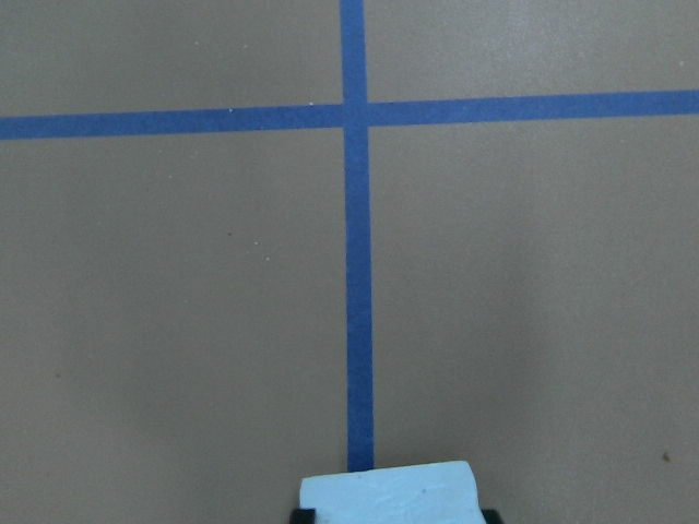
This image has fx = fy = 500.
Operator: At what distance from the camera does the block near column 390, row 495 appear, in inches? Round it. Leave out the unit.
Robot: 7
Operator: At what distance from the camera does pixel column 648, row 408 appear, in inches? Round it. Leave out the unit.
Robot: 7
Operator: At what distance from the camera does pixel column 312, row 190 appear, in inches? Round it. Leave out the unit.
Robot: 8
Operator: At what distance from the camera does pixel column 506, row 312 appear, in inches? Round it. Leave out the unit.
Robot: 8
